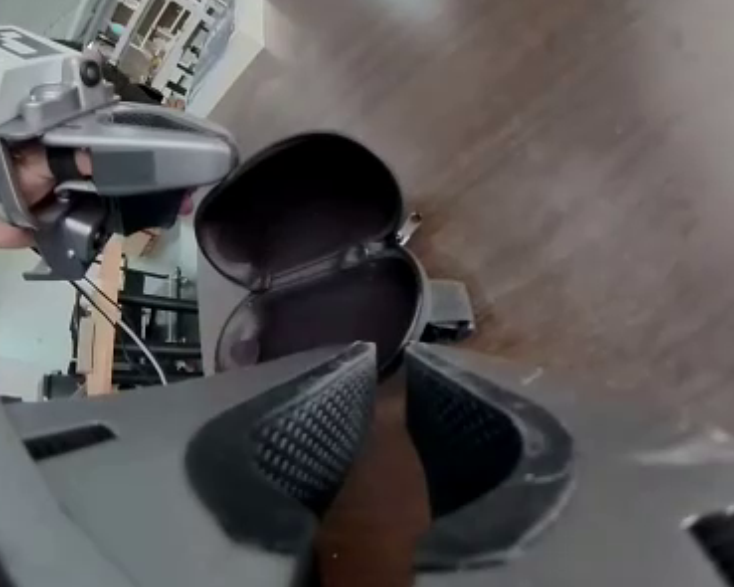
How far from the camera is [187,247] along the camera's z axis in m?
2.39

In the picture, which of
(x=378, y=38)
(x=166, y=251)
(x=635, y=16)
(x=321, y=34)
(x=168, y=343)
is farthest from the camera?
(x=166, y=251)

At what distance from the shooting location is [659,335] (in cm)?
9.1

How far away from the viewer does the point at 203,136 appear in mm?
137

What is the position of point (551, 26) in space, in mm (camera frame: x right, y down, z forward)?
(107, -144, 107)

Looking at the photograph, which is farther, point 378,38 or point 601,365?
point 378,38

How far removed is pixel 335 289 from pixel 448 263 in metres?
0.06

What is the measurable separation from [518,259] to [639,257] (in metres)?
0.05

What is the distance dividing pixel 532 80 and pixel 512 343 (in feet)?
0.44

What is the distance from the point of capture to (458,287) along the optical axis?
0.459ft

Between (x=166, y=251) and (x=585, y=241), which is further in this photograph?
(x=166, y=251)

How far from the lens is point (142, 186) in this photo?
0.432 feet

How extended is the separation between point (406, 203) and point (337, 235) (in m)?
0.05

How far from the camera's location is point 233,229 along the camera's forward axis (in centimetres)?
16.3

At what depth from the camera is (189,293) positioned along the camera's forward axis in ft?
7.35

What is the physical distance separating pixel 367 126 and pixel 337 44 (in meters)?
0.13

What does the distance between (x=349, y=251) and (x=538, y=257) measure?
90 millimetres

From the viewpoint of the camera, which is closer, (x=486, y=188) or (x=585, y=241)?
(x=585, y=241)

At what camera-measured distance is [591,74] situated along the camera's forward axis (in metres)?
0.10

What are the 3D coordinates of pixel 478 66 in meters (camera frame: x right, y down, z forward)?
(0.067, -0.132, 0.138)

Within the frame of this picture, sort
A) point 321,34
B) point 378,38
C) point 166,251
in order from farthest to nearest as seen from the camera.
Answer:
point 166,251 → point 321,34 → point 378,38

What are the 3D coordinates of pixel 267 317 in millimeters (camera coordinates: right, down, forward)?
(-58, 15, 179)

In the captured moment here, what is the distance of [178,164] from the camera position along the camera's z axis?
0.13 m
